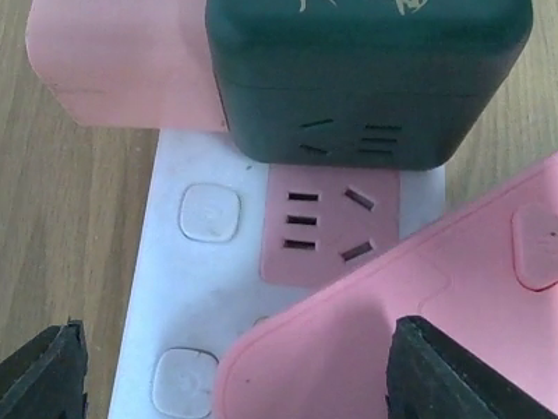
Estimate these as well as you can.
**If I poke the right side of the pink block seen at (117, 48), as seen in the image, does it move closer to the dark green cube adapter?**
No.

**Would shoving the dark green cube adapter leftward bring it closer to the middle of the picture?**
Yes.

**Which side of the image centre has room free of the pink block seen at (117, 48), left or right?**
Right.

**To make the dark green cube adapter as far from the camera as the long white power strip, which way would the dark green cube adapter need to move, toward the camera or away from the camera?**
Away from the camera.

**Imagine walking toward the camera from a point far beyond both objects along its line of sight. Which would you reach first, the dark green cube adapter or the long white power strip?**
The long white power strip.

